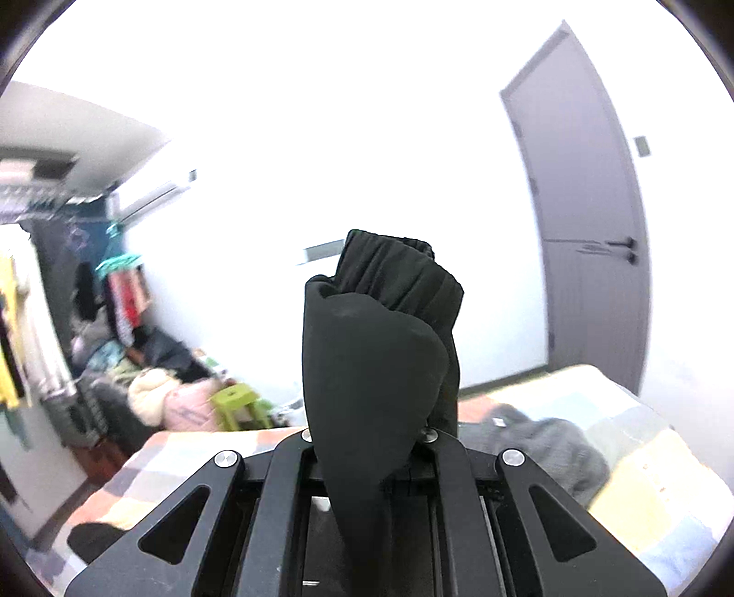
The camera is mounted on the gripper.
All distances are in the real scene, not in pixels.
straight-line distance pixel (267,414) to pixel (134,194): 6 feet
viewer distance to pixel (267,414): 6 feet
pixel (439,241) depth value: 5 feet
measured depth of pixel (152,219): 5 feet
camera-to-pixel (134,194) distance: 4 feet
